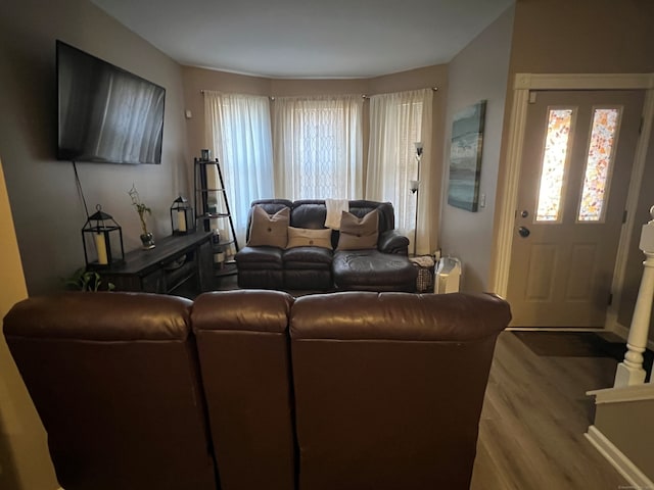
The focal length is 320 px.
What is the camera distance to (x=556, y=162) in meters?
2.64

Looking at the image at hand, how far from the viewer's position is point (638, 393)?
156 cm

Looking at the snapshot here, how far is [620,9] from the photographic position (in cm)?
238

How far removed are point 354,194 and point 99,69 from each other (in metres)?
3.21

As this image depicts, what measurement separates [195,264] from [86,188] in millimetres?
1191

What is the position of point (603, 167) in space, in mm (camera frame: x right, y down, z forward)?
(2259, -631, 2621)

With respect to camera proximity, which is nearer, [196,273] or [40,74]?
[40,74]

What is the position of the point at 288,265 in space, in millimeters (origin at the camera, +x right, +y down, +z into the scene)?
(-436, 238, 3645)

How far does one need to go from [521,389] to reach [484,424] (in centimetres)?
48

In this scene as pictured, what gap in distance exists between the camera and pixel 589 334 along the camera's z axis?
2.80 m

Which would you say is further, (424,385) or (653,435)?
(653,435)

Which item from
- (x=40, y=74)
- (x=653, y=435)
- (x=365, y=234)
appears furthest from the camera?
(x=365, y=234)

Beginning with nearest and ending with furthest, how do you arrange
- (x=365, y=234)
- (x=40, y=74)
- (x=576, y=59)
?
(x=40, y=74)
(x=576, y=59)
(x=365, y=234)

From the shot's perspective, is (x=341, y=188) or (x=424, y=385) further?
(x=341, y=188)

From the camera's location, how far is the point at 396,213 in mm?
4465

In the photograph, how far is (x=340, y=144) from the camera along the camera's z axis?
4598mm

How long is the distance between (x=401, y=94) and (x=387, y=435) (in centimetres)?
410

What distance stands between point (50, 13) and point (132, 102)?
71 cm

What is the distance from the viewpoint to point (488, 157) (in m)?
2.84

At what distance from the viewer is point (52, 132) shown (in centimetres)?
203

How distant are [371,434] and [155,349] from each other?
31.0 inches

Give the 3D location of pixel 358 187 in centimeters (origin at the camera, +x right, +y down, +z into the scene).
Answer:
(46, -85, 470)

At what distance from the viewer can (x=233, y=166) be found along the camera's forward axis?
4371 mm
